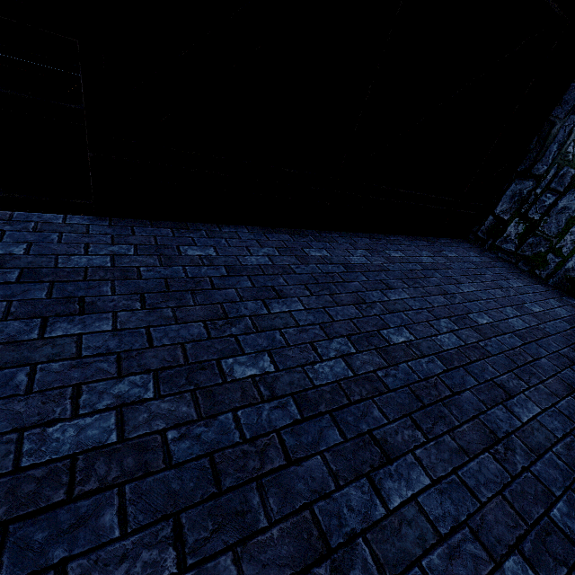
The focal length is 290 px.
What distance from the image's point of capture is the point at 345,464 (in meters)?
1.56

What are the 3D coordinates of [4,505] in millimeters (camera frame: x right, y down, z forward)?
(-1066, 819, 1081)

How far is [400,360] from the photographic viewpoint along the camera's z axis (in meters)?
2.40

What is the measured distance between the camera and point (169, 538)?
1131 mm

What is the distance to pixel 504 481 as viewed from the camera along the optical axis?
175 centimetres

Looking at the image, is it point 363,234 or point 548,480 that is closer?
point 548,480

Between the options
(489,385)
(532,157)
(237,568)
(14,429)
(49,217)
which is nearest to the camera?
(237,568)

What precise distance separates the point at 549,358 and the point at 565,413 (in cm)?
91

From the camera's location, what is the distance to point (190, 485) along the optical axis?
4.24 ft

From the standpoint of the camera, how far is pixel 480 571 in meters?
1.33

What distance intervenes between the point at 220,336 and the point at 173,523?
1.08m

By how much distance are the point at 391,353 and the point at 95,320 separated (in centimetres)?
224

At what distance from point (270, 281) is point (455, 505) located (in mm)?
2078

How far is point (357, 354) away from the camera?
2.31 meters

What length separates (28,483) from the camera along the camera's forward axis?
1.15 m

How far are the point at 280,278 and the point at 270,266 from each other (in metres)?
0.22

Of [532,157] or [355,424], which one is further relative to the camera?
[532,157]

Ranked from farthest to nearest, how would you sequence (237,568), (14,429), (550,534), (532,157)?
(532,157)
(550,534)
(14,429)
(237,568)

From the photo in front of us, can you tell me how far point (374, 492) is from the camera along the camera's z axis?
4.86 ft

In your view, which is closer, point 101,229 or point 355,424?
point 355,424

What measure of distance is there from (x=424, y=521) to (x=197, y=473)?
1.15 meters

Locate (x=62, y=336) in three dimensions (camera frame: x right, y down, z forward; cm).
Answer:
(-135, 29, 172)

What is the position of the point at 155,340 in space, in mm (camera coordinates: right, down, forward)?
(-865, 345, 1889)
